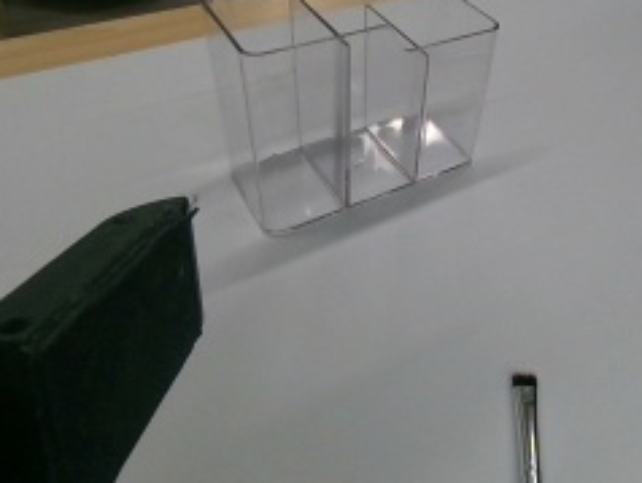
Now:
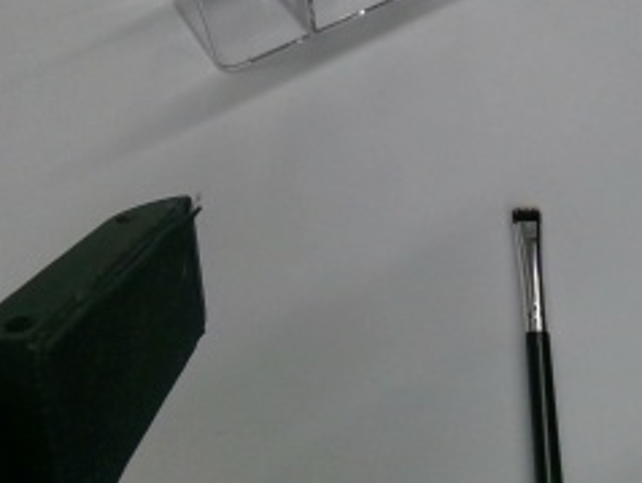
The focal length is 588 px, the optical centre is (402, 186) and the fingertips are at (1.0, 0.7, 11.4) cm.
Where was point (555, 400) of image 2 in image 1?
out of view
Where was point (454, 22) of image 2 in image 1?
[466, 205]
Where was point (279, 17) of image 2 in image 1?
[318, 192]
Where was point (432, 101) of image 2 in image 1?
[445, 273]
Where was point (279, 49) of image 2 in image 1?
[316, 220]
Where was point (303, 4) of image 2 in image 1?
[340, 181]
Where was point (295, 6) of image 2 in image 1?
[333, 183]
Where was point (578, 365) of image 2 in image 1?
out of view
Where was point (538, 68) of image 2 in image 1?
[536, 249]
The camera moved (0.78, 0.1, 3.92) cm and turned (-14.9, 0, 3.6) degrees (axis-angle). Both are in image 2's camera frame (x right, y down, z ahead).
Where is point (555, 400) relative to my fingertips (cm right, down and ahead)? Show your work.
Same point in image 1: out of view, so can't triangulate
Depth ≈ 17.5 cm
Right of the camera = (x - centre x) · depth / focal length = (555 - 402) · 17.5 / 588 = 4.6 cm
Down from the camera = (y - centre y) · depth / focal length = (400 - 186) · 17.5 / 588 = 6.4 cm
Offset = (right, down, depth) - fingertips = (4.6, 6.4, 17.5) - (1.0, 0.7, 11.4) = (3.6, 5.7, 6.1) cm
Between the fingers? no
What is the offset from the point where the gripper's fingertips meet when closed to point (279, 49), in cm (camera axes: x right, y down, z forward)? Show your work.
Same point in image 1: (316, 220)
Lens distortion: small
Without the rotation = (316, 220) rotated by (14.9, 0, -3.6) degrees = (312, 71)
Shift in x = 312 - 279 = 33 px
Pixels from centre = 312 - 402 = -90 px
Depth = (focal length · move right - pixels from centre · move ahead) / shift = (588 · 0.78 - (-90) · 3.92) / 33 = (458.64 - (-352.8)) / 33 = 811.44 / 33 = 24.6 cm
Right of the camera = (x - centre x) · depth / focal length = (279 - 402) · 24.6 / 588 = -5.1 cm
Down from the camera = (y - centre y) · depth / focal length = (49 - 186) · 24.6 / 588 = -5.7 cm
Offset = (right, down, depth) - fingertips = (-5.1, -5.7, 24.6) - (1.0, 0.7, 11.4) = (-6.1, -6.4, 13.2) cm
Between the fingers? no
